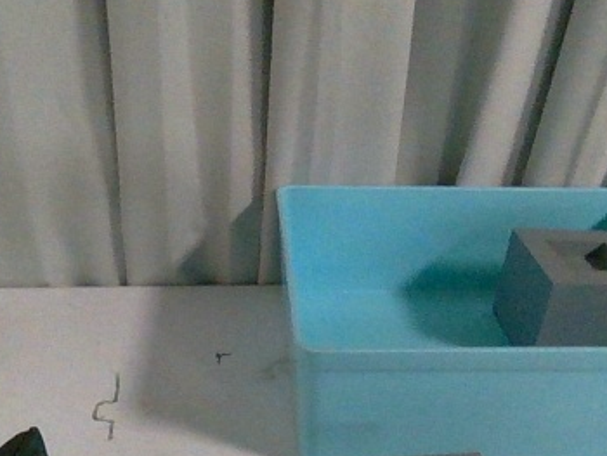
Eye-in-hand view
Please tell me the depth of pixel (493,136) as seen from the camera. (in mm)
601

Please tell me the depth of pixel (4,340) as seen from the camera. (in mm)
541

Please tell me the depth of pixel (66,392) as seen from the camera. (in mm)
489

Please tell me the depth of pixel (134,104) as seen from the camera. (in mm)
533

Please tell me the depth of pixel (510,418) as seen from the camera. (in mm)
418

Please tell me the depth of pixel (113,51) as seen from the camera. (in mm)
511

